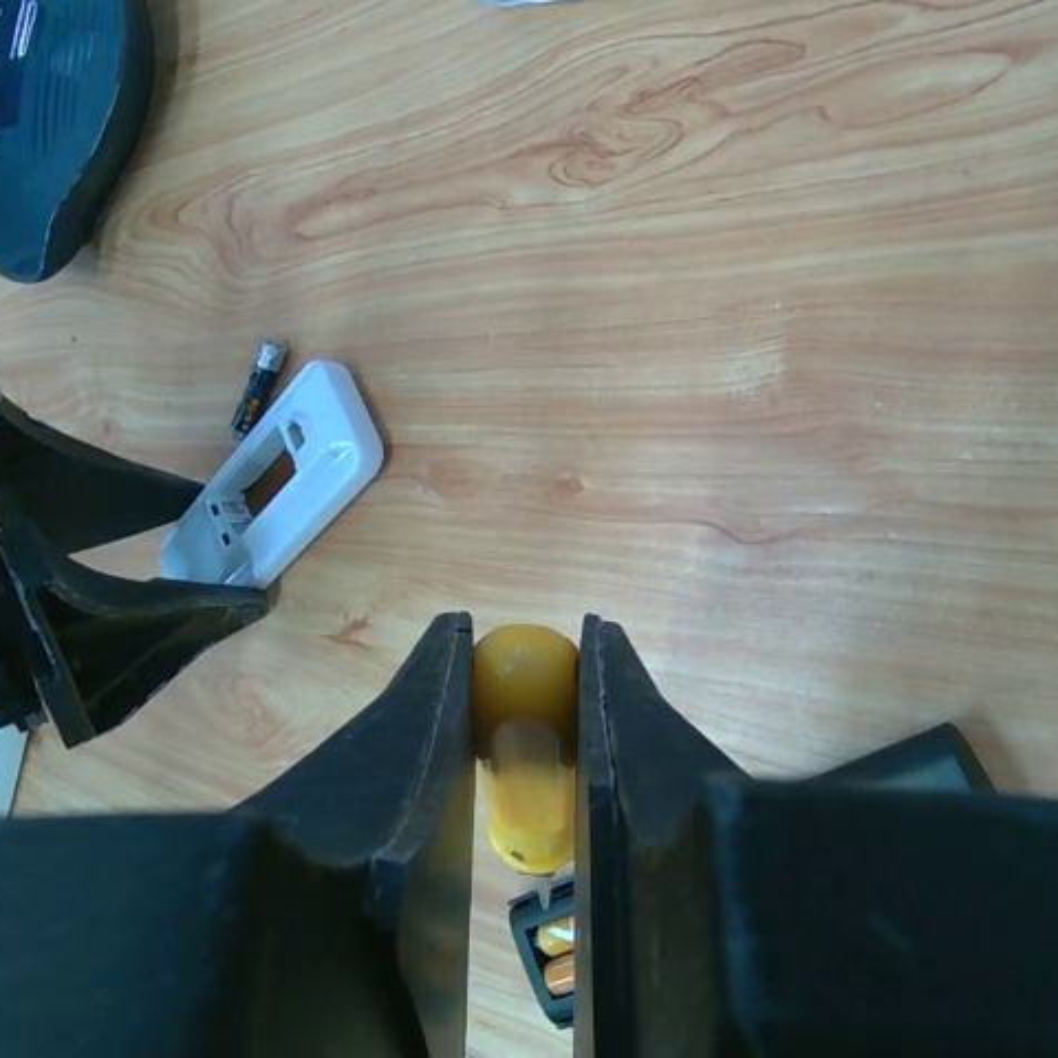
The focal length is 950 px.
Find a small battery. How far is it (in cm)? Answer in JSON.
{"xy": [254, 397], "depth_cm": 37.4}
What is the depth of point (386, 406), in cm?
33.9
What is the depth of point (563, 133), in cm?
29.1
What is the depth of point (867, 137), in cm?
23.5
